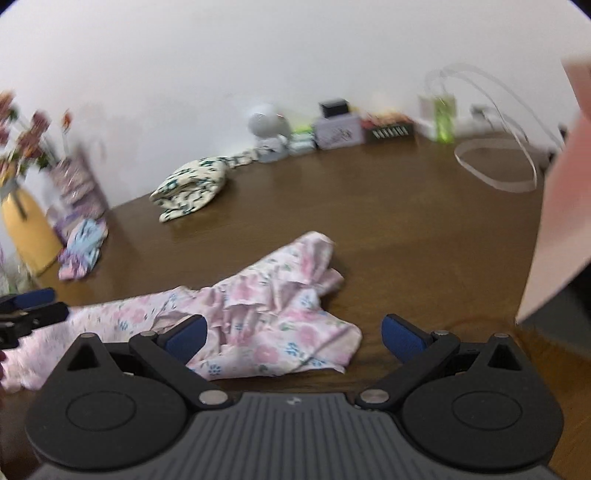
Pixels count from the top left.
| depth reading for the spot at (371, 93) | 54.9 cm. |
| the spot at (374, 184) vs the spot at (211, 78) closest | The spot at (374, 184). |
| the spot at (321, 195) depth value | 38.8 cm. |
